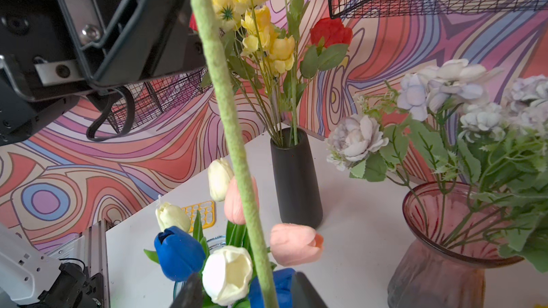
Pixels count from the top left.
sideways alignment to the purple vase @ (437,286):
228 mm to the right
L/R offset from the fingertips to the black vase @ (296,181):
96 mm to the right
Image-frame vertical shift to point the jaws at the purple vase @ (437,286):
down
the purple vase @ (437,286) depth value:
273 mm
